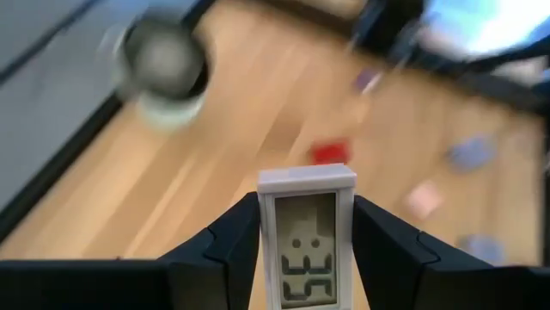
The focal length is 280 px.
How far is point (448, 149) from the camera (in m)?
0.50
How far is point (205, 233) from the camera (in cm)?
7.2
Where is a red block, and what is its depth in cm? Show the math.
Location: (329, 153)
Edge pixels: (311, 153), (349, 152)
Span in pixels = √((349 - 311)² + (153 - 152)²) = 38 px
Real span ≈ 6.2 cm
Depth = focal length × real span / span in pixels = 280 × 6.2 / 38 = 45.7 cm
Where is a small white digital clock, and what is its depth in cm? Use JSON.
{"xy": [304, 193], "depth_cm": 9.6}
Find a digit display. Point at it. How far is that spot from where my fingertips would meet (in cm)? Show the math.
Where the fingertips would meet: pixel (303, 206), depth ≈ 11.0 cm
Digit display: pixel (304, 212), depth ≈ 9.9 cm
Forward = object depth - fingertip depth = 9.9 - 11.0 = -1.1 cm
Right of the fingertips ≈ 0.0 cm
Down from the fingertips ≈ 0.0 cm
Distance = √(forward² + right² + down²) = √((-1.1)² + 0.0² + 0.0²) = 1.1 cm
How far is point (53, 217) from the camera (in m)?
0.38
